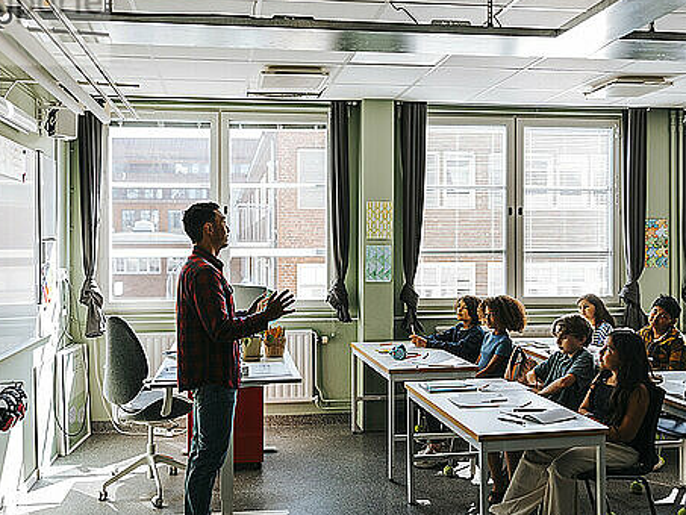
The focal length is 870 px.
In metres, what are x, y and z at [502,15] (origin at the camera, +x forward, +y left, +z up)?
(4.73, -0.86, 1.30)

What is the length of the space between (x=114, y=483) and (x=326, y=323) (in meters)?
2.56

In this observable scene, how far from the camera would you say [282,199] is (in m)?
7.66

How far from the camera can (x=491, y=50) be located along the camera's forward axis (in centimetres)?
451

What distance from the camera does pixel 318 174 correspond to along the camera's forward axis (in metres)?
7.72

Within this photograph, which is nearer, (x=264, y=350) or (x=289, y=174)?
(x=264, y=350)

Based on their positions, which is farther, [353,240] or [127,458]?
[353,240]

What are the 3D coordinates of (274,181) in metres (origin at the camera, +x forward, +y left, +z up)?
(7.65, 0.60, 0.67)

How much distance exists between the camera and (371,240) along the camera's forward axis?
742cm

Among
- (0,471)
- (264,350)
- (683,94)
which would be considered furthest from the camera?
(683,94)

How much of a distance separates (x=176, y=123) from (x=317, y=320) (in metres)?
2.09

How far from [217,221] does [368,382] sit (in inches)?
137

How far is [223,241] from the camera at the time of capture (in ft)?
14.2

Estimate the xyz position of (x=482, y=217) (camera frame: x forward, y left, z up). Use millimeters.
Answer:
(7905, -1257, 362)

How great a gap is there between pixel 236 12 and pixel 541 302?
4438mm

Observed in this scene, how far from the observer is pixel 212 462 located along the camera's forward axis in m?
4.15

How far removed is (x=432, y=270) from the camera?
25.7 ft

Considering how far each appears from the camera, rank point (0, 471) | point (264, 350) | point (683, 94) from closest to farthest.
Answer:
point (0, 471), point (264, 350), point (683, 94)

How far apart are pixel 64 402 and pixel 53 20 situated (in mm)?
3255

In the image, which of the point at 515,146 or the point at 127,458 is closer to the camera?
the point at 127,458

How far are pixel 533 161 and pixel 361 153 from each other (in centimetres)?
165

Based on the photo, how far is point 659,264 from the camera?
8019 millimetres

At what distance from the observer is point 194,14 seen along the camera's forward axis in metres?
4.19
